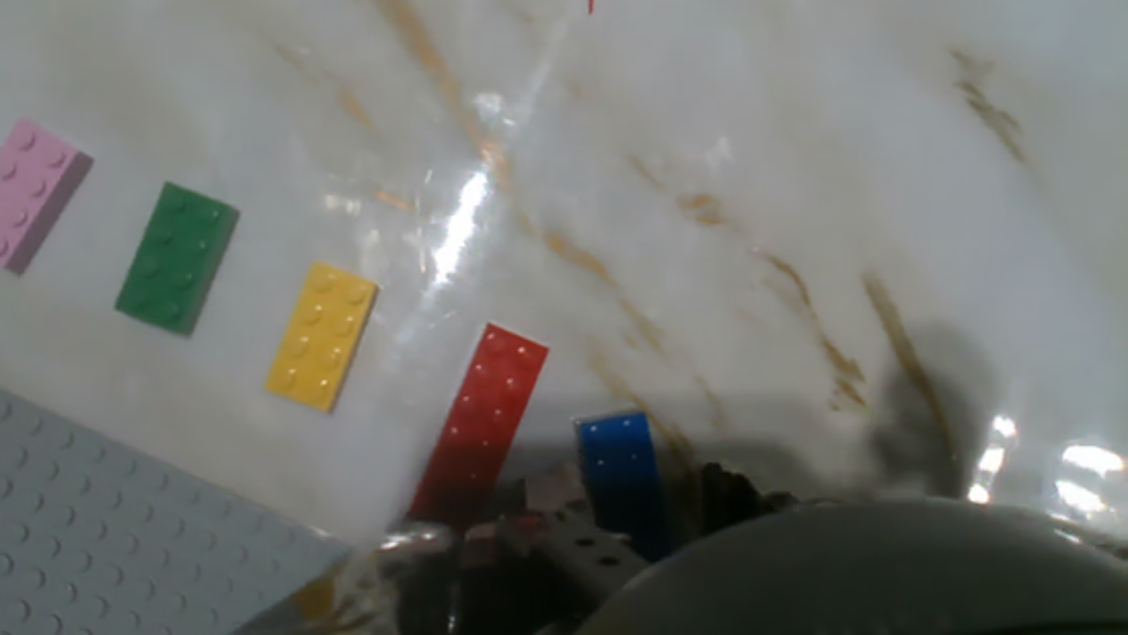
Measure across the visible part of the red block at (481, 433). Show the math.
Real size ≈ 1.6 cm
Edge pixels: (448, 419), (511, 446)
Size in pixels = √((511 - 448)² + (446 - 419)²) = 69 px
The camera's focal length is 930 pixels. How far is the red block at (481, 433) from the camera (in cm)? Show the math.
Distance from the camera = focal length · real size / size in pixels = 930 · 1.6 / 69 = 21.6 cm
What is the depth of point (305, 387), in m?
0.215
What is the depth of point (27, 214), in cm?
21.5
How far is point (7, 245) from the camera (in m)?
0.214
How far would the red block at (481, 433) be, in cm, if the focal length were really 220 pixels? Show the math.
Distance from the camera = focal length · real size / size in pixels = 220 · 1.6 / 69 = 5.1 cm
